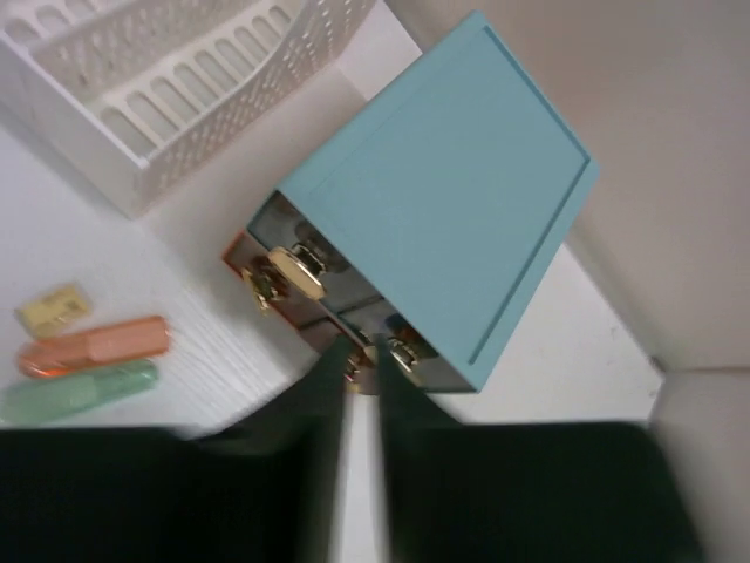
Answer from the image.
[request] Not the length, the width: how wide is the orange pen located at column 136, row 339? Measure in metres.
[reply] 0.023
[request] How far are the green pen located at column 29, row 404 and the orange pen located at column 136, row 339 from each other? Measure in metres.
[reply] 0.067
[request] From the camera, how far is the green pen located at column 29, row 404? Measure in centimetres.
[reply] 27.0
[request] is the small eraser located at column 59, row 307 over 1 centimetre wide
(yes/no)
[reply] yes
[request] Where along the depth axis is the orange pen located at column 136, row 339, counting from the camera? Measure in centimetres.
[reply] 30.5
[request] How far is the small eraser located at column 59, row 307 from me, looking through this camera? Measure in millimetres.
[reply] 289
